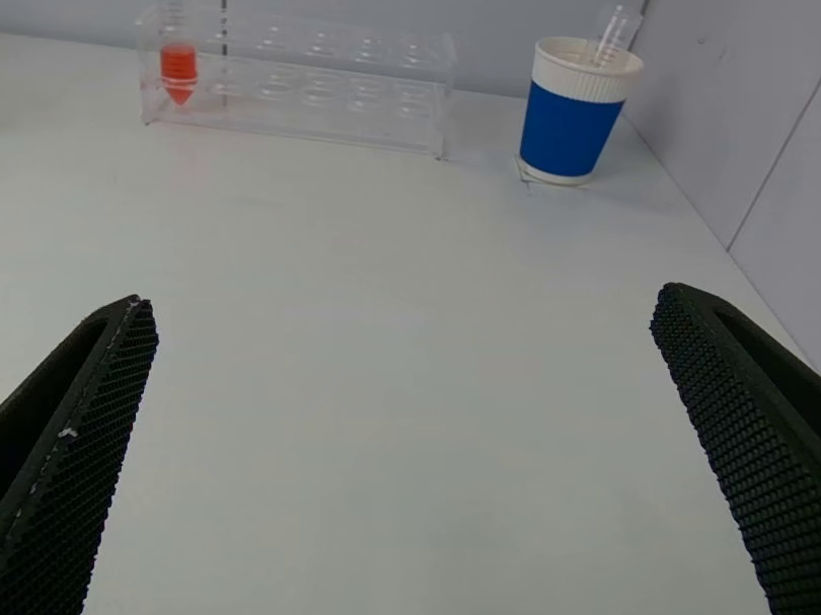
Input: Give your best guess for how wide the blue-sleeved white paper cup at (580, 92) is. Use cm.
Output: approx. 6.3 centimeters
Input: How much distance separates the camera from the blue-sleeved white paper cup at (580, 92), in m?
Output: approx. 0.454 meters
